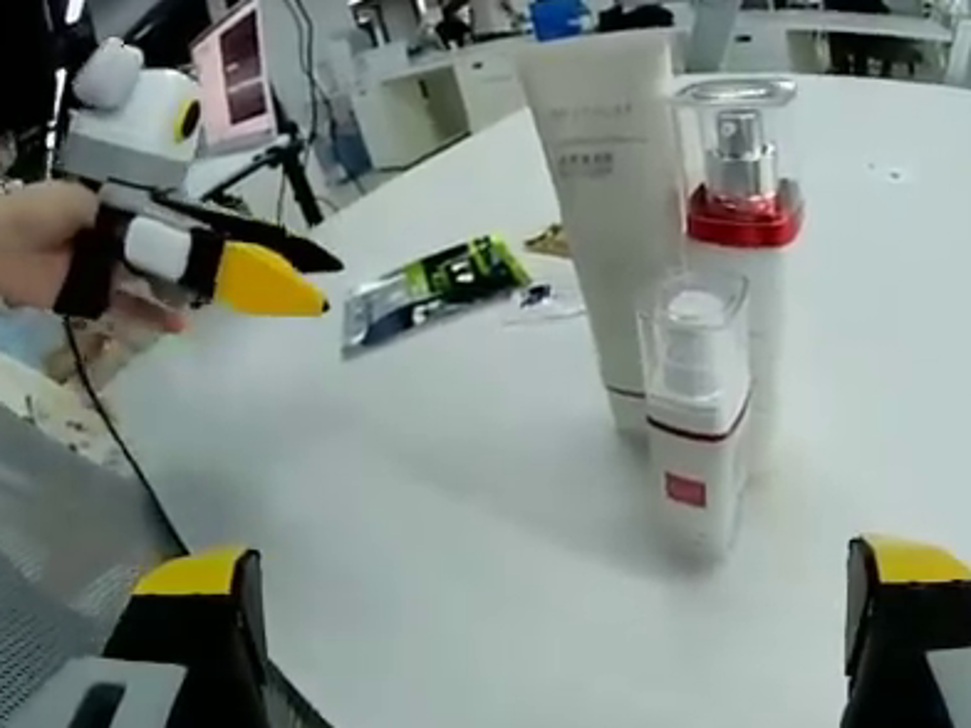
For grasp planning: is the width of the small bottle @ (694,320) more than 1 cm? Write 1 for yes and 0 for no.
1
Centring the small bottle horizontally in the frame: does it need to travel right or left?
left
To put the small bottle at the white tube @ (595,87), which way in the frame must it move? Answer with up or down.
up
